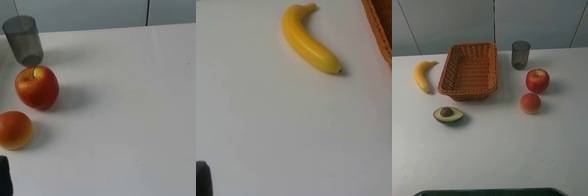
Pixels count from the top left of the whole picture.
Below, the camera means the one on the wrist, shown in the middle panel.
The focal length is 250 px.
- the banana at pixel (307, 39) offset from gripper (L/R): right: 22 mm
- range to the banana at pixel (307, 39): 466 mm
